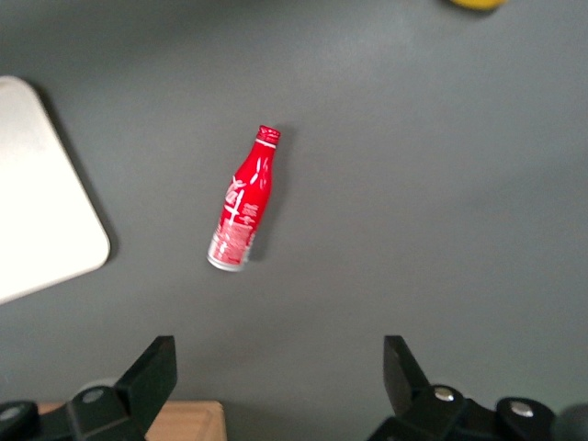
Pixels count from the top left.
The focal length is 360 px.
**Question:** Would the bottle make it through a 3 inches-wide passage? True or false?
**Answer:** true

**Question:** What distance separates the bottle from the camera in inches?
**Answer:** I'd say 17 inches.

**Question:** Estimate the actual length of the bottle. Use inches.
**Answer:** Probably 7 inches.

